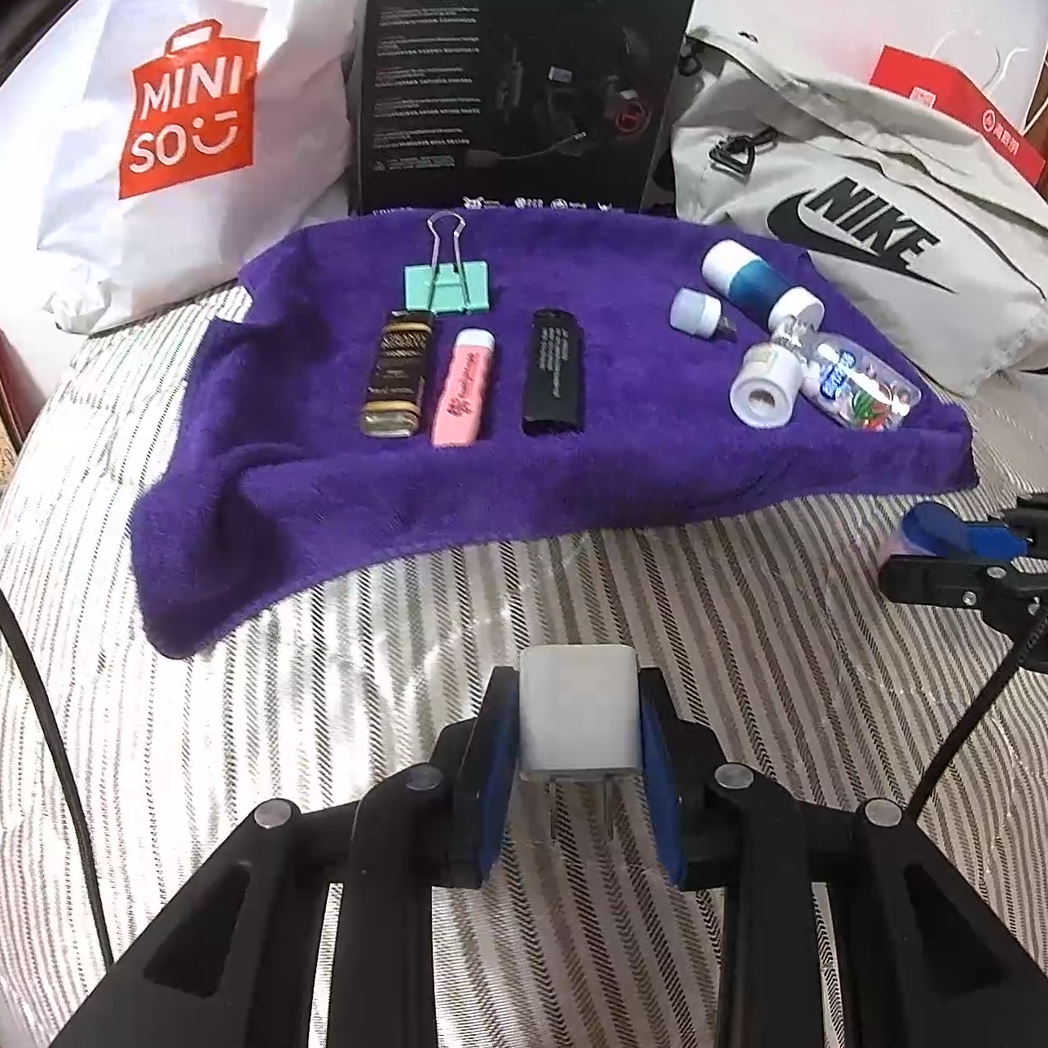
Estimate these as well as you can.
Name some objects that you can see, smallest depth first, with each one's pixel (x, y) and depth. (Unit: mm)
purple towel: [271, 488], 120 mm
pink highlighter: [456, 421], 169 mm
black gold bottle: [391, 408], 170 mm
white tape roll: [765, 389], 194 mm
clear plastic bottle: [850, 384], 207 mm
teal binder clip: [458, 286], 219 mm
white blue bottle: [733, 270], 255 mm

